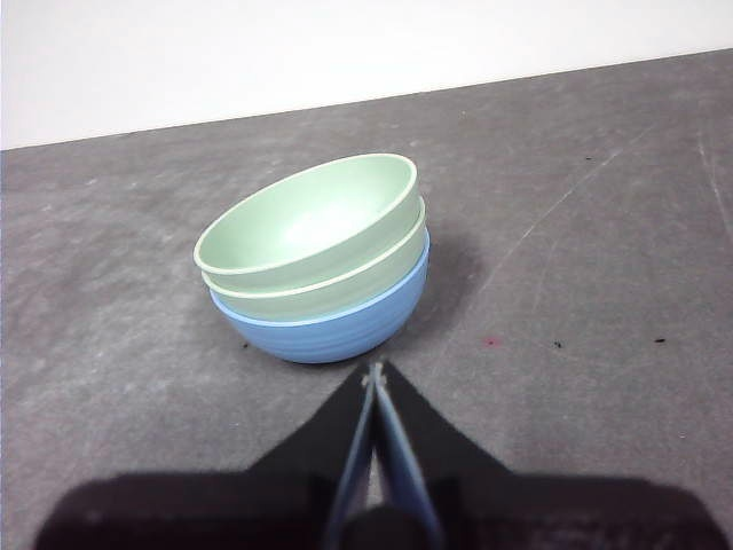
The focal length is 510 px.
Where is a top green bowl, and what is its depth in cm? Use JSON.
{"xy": [316, 224], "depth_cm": 37.0}
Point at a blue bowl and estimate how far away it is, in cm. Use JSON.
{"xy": [337, 337], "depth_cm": 27.2}
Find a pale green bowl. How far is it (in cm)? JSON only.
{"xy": [357, 285], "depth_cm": 25.8}
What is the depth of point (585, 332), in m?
0.297
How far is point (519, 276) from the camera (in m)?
0.351
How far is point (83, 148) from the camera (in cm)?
82.1
